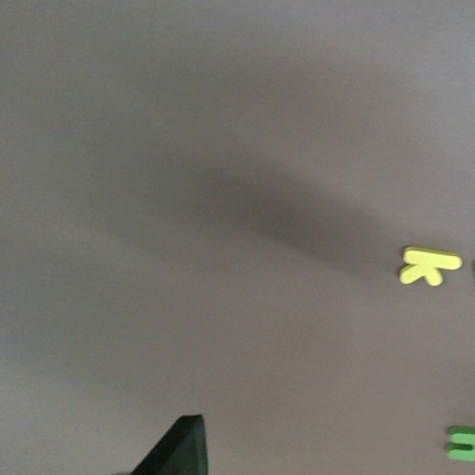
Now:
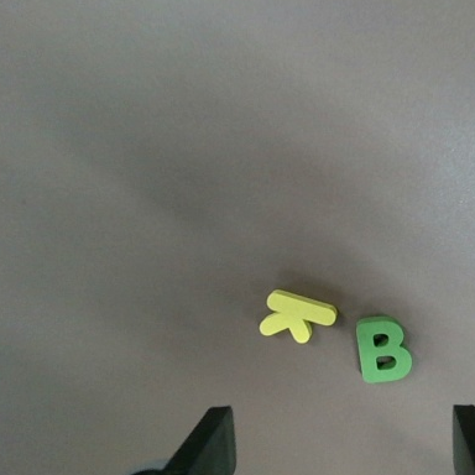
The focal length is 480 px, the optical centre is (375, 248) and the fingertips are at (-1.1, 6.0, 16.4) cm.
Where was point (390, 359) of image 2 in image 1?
out of view
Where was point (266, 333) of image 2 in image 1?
[406, 282]
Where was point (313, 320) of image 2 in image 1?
[443, 267]
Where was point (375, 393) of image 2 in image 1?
out of view
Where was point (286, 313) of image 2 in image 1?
[420, 264]
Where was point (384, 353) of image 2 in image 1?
out of view
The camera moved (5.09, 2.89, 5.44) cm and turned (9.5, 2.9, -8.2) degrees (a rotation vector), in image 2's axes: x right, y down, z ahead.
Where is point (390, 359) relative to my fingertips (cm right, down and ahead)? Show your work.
In image 1: out of view, so can't triangulate
Depth by eye: about 23.7 cm
Right of the camera = (x - centre x) * depth / focal length = (390 - 375) * 23.7 / 480 = 0.7 cm
Down from the camera = (y - centre y) * depth / focal length = (359 - 248) * 23.7 / 480 = 5.5 cm
From the fingertips = (right, down, depth) - fingertips = (0.7, 5.5, 23.7) - (-1.1, 6.0, 16.4) = (1.8, -0.5, 7.3) cm
Between the fingers? no
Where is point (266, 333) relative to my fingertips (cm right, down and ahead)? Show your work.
In image 1: (406, 282)
Lens distortion: small
Corrected for the turn = (406, 282) rotated by (-9.5, -2.9, 8.2) degrees = (371, 366)
Disparity in x = 371 - 266 = 105 px
Pixels from centre = 371 - 375 = -4 px
Depth = (focal length * move right - pixels from centre * move ahead) / disparity = (480 * 5.09 - (-4) * 5.44) / 105 = (2443.2 - (-21.76)) / 105 = 2464.96 / 105 = 23.5 cm
Right of the camera = (x - centre x) * depth / focal length = (266 - 375) * 23.5 / 480 = -5.3 cm
Down from the camera = (y - centre y) * depth / focal length = (333 - 248) * 23.5 / 480 = 4.2 cm
From the fingertips = (right, down, depth) - fingertips = (-5.3, 4.2, 23.5) - (-1.1, 6.0, 16.4) = (-4.2, -1.8, 7.1) cm
Between the fingers? no
